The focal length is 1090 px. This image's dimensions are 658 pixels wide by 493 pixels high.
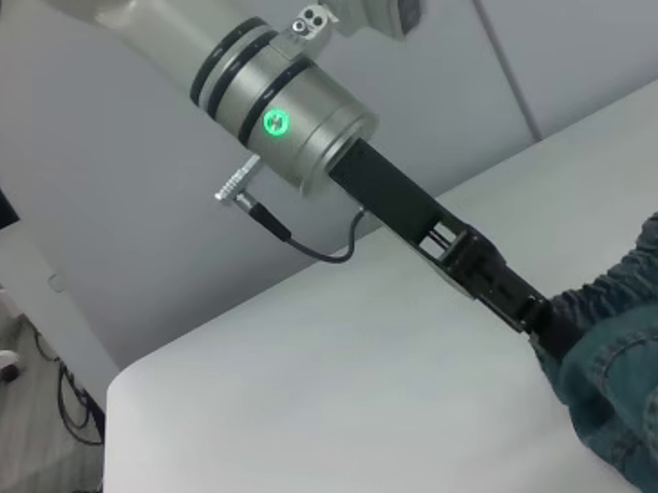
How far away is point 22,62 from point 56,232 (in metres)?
0.14

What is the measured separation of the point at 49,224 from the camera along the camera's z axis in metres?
0.85

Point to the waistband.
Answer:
[648,268]

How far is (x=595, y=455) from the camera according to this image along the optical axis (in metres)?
0.51

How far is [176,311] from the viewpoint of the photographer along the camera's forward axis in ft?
2.93

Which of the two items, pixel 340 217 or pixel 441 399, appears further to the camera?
pixel 340 217

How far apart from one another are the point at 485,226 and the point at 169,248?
254 mm

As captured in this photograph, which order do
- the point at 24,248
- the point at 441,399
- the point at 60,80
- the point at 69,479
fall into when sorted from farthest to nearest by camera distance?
the point at 69,479, the point at 24,248, the point at 60,80, the point at 441,399

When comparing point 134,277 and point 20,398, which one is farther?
point 20,398

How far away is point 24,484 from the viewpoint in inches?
94.93

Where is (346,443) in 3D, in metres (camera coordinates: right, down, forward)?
(0.010, 0.110, 0.619)

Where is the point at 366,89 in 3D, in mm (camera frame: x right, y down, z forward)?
(29, -122, 839)

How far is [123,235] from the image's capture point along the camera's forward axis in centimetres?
85.7

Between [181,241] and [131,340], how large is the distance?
0.10 metres

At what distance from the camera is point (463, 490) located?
1.747 feet

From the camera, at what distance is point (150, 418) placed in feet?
2.52

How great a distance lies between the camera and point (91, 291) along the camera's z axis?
2.876 feet

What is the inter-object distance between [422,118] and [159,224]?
0.22 meters
